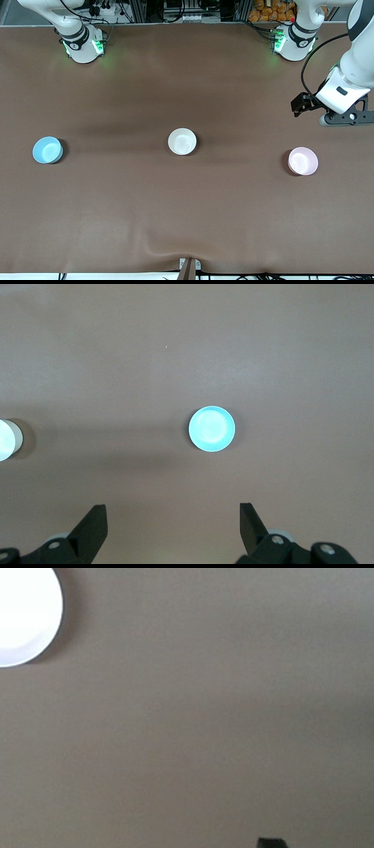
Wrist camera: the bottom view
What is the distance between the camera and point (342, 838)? 61.1 cm
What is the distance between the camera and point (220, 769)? 57.9 cm
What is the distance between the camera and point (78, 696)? 54.6 cm
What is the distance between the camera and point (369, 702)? 57.3 cm
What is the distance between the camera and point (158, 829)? 59.1 cm
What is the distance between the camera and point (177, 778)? 57.8 cm
